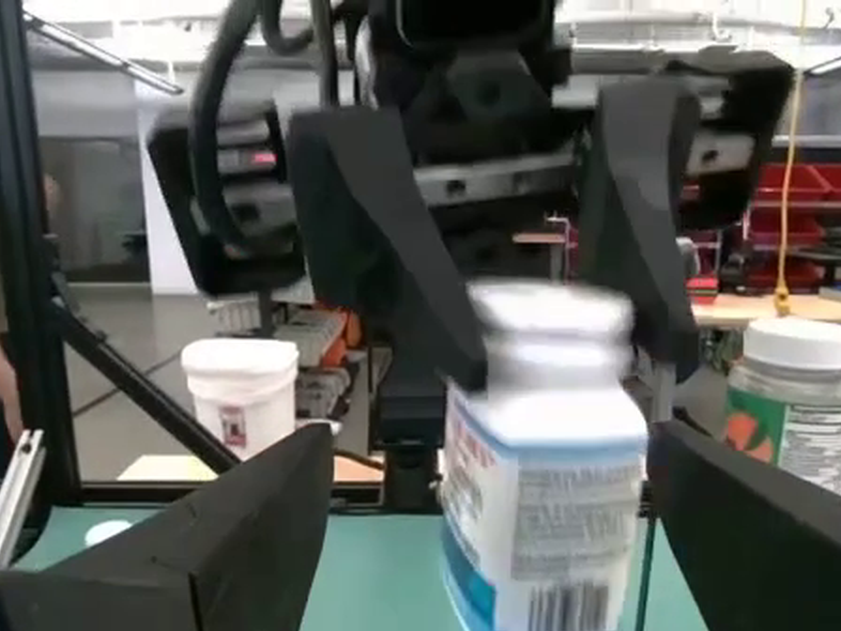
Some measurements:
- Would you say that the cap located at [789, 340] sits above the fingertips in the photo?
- yes
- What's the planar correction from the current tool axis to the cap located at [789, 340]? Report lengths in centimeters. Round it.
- 17 cm to the right, then 5 cm down
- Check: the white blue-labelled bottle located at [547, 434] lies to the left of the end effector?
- no
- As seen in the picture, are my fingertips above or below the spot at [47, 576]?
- above
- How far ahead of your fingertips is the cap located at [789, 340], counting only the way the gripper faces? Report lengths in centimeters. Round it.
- 19 cm
